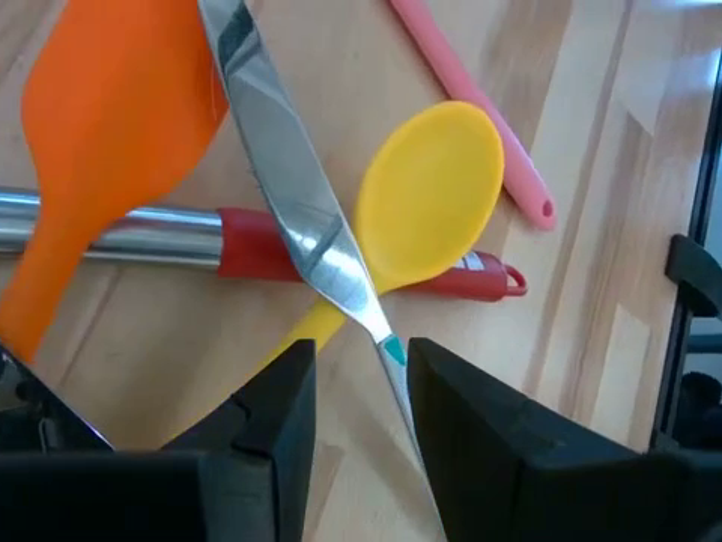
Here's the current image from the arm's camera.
Relative to the jaws, the side-to-side position of the yellow spoon is 2 centimeters right.
In the left-right direction, the orange spatula is displaced from the claw by 5 centimeters left.
To aim the arm at the silvery knife, jog it 2 centimeters left and 3 centimeters up.
To aim directly at the yellow spoon, the end effector must shift, in its own camera frame, up.
The vertical component of the orange spatula's offset from the gripper axis, in the wrist image, is 5 centimeters up.
